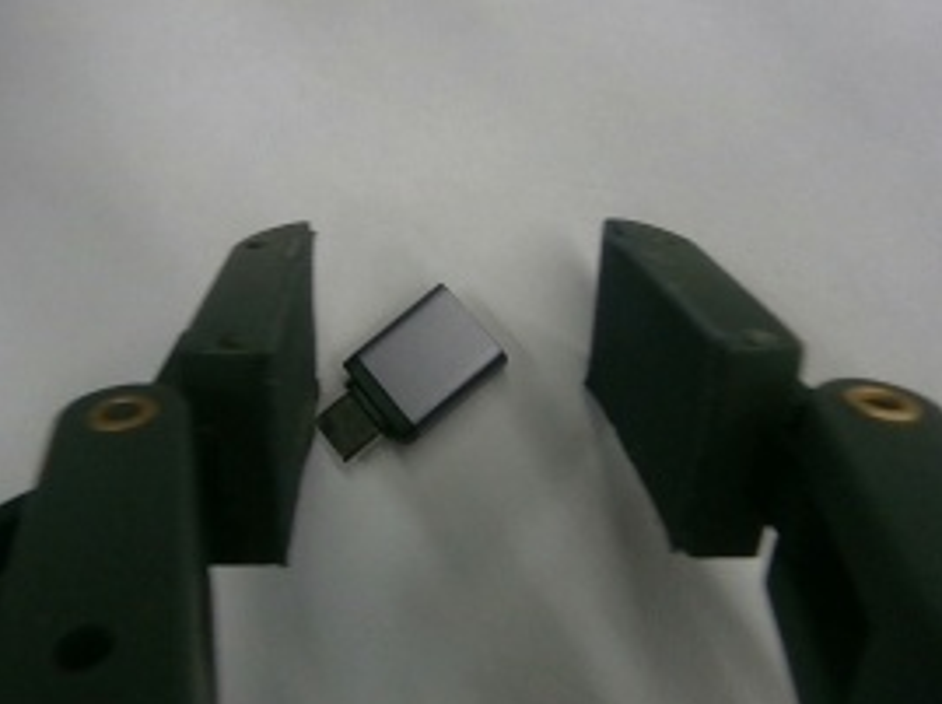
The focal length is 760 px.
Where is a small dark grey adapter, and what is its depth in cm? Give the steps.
Location: (432, 355)
Opposite edges: (329, 443), (474, 321)
Size in pixels = sqrt((474 - 329)^2 + (443 - 321)^2) = 189 px
Actual size: about 2.7 cm
Distance from the camera = focal length * actual size / size in pixels = 760 * 2.7 / 189 = 10.9 cm
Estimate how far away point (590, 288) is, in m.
0.111
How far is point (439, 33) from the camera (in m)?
0.127
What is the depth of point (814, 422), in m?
0.068
